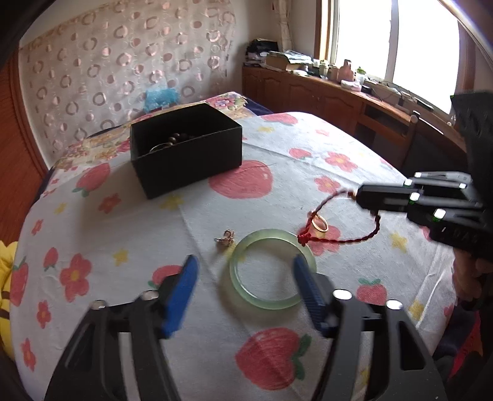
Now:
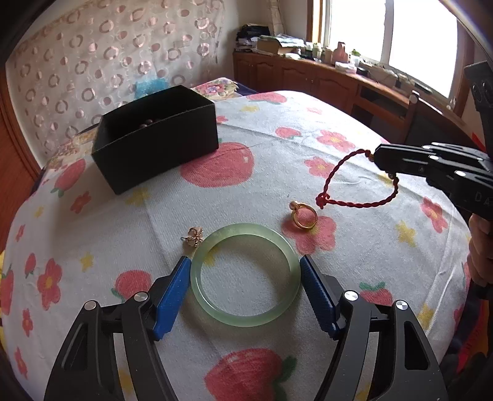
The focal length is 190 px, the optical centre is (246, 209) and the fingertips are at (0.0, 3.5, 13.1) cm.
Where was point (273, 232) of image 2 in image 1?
[291, 236]
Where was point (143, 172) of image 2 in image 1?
[176, 181]
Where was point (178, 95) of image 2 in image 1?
[205, 114]
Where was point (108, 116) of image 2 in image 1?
[137, 126]
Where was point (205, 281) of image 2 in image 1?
[239, 273]
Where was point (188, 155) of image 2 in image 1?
[216, 170]
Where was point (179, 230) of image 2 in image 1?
[213, 232]
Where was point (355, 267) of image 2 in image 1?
[355, 266]
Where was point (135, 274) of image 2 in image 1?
[173, 268]
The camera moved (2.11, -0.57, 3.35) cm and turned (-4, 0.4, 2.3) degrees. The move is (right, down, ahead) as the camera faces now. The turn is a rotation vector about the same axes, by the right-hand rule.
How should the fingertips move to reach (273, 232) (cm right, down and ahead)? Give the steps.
Same point in image 1: (291, 236)
Lens distortion: too large to triangulate
Depth by eye: about 13.3 cm
Right of the camera = (x - centre x) * depth / focal length = (273 - 246) * 13.3 / 190 = 1.9 cm
Down from the camera = (y - centre y) * depth / focal length = (232 - 209) * 13.3 / 190 = 1.6 cm
From the fingertips = (right, down, depth) - fingertips = (1.9, 1.6, 13.3) - (0.0, 3.5, 13.1) = (1.9, -1.9, 0.2) cm
Is that point where the fingertips would close? maybe
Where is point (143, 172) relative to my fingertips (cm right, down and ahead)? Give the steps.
Same point in image 1: (176, 181)
Lens distortion: too large to triangulate
Depth by eye: about 16.9 cm
Right of the camera: about -10.4 cm
Down from the camera: about -3.8 cm
From the fingertips = (right, down, depth) - fingertips = (-10.4, -3.8, 16.9) - (0.0, 3.5, 13.1) = (-10.4, -7.3, 3.8) cm
Is that point where the fingertips would close? no
